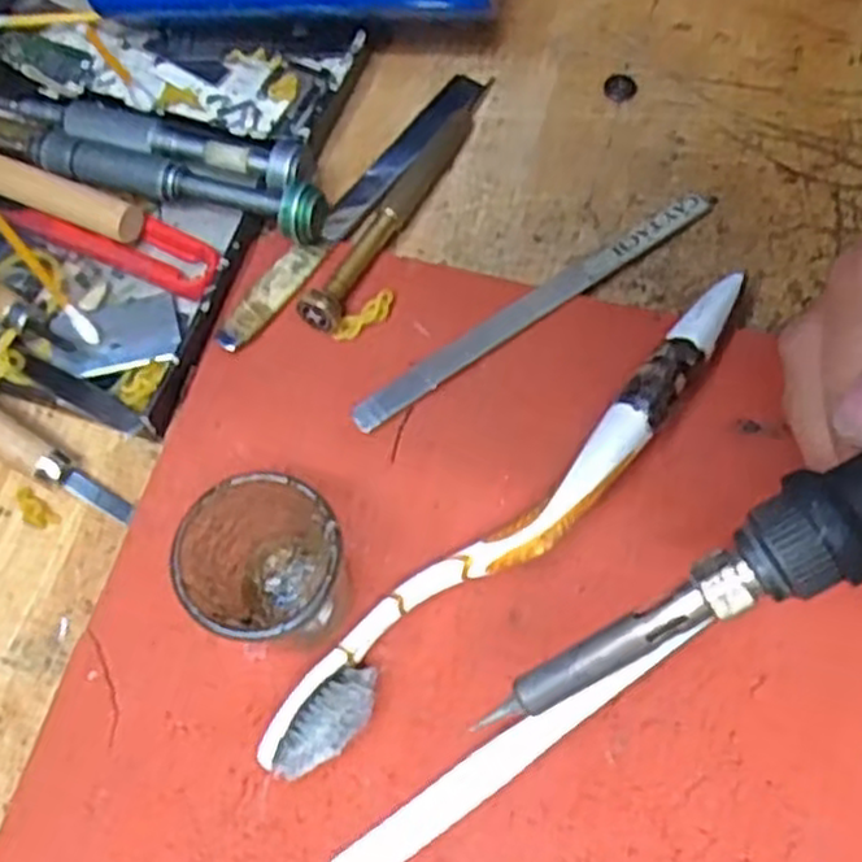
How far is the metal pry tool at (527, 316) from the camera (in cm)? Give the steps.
Opposite edges: (354, 423), (705, 195)
Physical size across the view ~ 12.4 cm
Apparent size = sqrt((705 - 354)**2 + (423 - 195)**2) = 419 px
Focal length ~ 910 px
Depth = focal length * physical size / apparent size = 910 * 12.4 / 419 = 26.9 cm
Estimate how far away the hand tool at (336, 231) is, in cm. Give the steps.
Opposite edges: (476, 80), (220, 345)
Physical size across the view ~ 11.6 cm
Apparent size = sqrt((476 - 220)**2 + (345 - 80)**2) = 368 px
Depth = focal length * physical size / apparent size = 910 * 11.6 / 368 = 28.7 cm
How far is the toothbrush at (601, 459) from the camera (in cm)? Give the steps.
Opposite edges: (258, 765), (745, 283)
Physical size across the view ~ 17.8 cm
Apparent size = sqrt((745 - 258)**2 + (765 - 283)**2) = 685 px
Depth = focal length * physical size / apparent size = 910 * 17.8 / 685 = 23.6 cm
